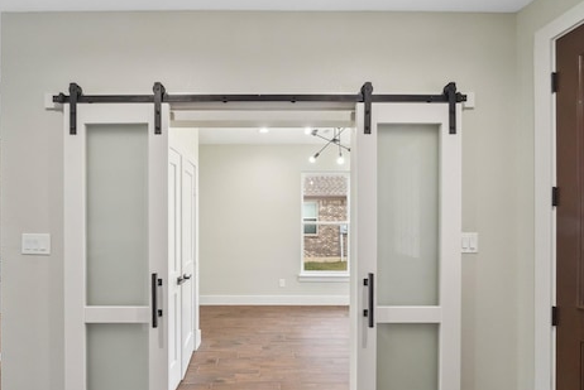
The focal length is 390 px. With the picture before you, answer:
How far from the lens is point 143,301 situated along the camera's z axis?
7.13 ft

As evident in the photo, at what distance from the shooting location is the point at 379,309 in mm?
2269

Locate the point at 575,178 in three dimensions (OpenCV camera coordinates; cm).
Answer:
(139, -8, 205)

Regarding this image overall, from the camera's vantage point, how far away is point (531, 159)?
2.31 meters

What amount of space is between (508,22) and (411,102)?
79 centimetres

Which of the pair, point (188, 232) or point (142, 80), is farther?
point (188, 232)

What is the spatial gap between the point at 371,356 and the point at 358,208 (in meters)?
0.85

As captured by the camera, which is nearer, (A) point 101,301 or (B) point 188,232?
(A) point 101,301

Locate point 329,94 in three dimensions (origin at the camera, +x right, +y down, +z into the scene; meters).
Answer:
(0.21, -0.59, 2.36)

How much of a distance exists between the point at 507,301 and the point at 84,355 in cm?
250

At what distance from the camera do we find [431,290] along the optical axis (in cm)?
234

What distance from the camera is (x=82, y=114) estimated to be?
2152 millimetres

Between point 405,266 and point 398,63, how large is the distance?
120cm

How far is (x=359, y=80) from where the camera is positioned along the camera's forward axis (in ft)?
7.80

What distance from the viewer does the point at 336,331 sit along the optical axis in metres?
5.00

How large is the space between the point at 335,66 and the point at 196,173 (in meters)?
2.44

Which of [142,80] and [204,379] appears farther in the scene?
[204,379]

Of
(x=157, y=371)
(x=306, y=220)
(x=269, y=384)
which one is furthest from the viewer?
(x=306, y=220)

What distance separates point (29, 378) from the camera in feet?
6.94

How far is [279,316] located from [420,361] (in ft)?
11.9

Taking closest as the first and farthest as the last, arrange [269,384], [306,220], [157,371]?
[157,371], [269,384], [306,220]

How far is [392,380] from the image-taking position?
2294 millimetres

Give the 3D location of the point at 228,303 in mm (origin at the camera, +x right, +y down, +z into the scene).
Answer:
(-1082, 1830, 6367)
